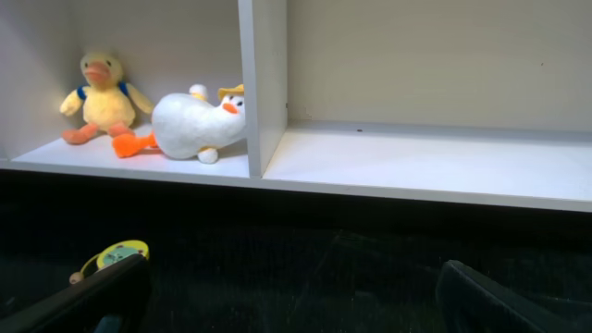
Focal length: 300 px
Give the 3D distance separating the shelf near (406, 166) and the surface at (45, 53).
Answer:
About 48.8 cm
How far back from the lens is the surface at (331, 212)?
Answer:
About 41.9 cm
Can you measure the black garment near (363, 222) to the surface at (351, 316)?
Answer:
Not in view
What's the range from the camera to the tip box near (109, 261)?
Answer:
Not visible
